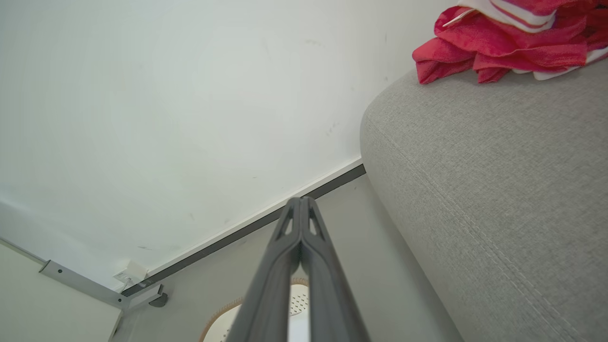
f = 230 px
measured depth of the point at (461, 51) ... 260 mm.
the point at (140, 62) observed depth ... 538 mm.
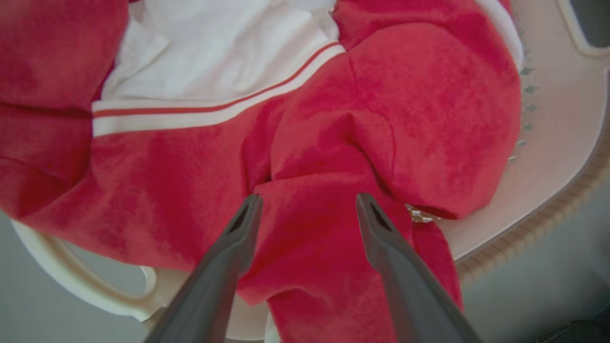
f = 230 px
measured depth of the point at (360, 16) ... 145 mm.
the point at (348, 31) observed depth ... 151 mm.
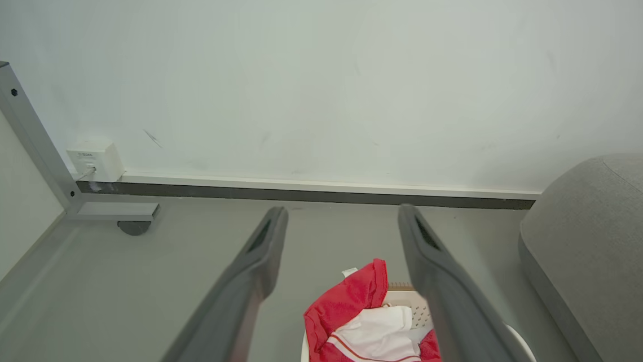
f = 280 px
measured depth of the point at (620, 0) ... 499 mm.
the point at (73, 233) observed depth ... 658 mm.
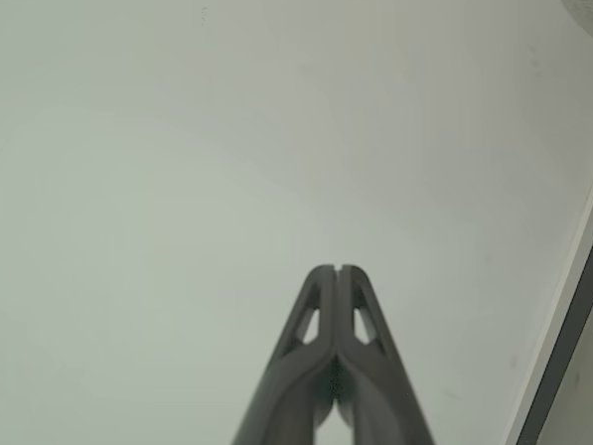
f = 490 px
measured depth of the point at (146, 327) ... 759 mm.
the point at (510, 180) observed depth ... 645 mm.
